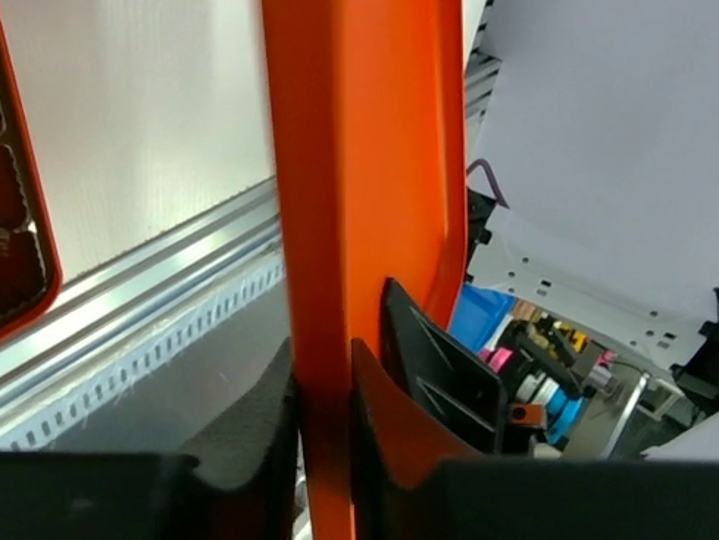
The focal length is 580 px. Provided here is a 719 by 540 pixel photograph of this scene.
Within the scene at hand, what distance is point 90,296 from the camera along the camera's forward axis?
1.210ft

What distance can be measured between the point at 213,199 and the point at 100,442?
0.22m

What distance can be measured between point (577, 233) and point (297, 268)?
80.2 centimetres

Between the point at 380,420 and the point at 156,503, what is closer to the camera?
the point at 156,503

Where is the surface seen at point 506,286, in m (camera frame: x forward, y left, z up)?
(0.521, -0.131, -0.014)

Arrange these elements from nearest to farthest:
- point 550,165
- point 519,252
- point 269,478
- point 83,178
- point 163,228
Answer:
point 269,478 < point 83,178 < point 163,228 < point 519,252 < point 550,165

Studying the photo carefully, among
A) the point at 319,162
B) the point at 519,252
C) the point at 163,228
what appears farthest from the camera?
the point at 519,252

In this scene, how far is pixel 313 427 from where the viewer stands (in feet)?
0.39

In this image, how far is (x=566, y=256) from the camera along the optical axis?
509 mm

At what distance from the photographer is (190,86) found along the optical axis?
34.8cm

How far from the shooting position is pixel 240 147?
42.0 centimetres

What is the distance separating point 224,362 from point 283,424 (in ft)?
1.64

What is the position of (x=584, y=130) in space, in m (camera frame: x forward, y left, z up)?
(0.757, -0.292, 0.181)

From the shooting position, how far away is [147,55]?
1.020 feet

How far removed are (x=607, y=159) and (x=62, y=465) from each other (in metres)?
0.82

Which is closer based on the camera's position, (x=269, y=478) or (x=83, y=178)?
(x=269, y=478)

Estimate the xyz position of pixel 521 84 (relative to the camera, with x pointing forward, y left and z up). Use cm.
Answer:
(77.5, -21.5, 24.7)

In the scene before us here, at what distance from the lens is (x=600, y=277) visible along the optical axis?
50.0cm

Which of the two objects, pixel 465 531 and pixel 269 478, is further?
pixel 269 478

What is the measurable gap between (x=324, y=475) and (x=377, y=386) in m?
0.03

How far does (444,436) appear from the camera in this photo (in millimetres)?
81

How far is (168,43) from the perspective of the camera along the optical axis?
31.8 cm
